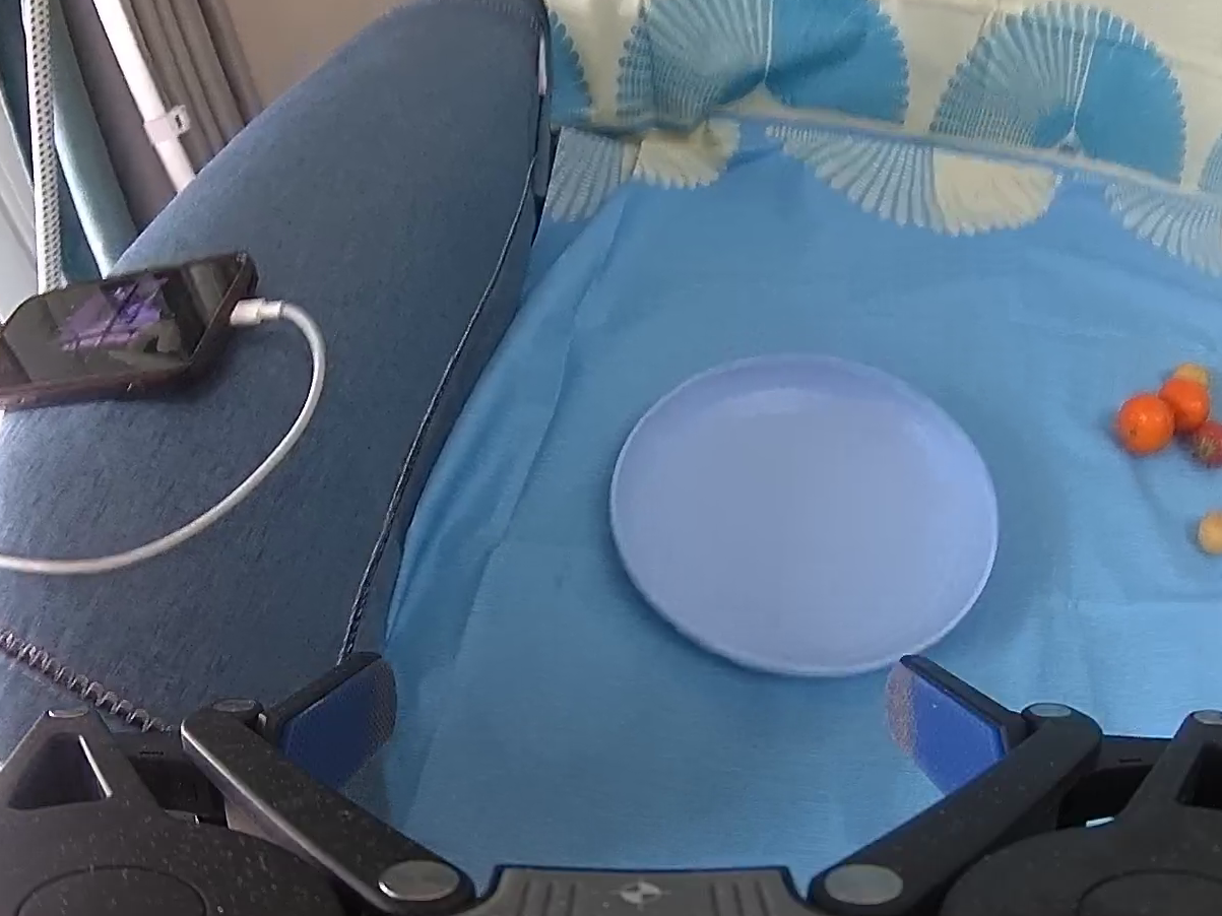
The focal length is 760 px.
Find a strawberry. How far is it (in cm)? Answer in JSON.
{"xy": [1212, 443], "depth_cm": 37.3}
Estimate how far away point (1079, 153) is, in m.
0.570
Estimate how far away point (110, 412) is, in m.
0.243
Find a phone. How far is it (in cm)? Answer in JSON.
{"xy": [113, 328], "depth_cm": 25.9}
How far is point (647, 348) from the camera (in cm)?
46.5
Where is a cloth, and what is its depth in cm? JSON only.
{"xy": [767, 288], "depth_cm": 49.5}
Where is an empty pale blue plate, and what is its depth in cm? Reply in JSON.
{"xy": [807, 513], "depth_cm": 37.8}
